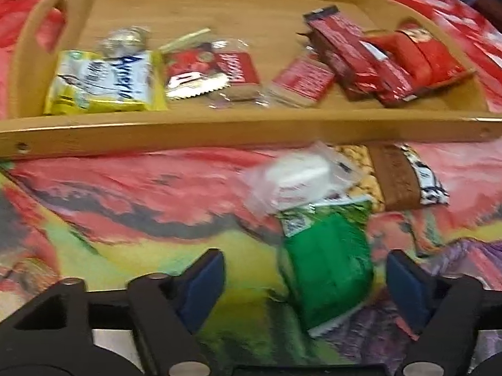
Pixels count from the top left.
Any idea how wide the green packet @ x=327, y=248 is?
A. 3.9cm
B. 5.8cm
A
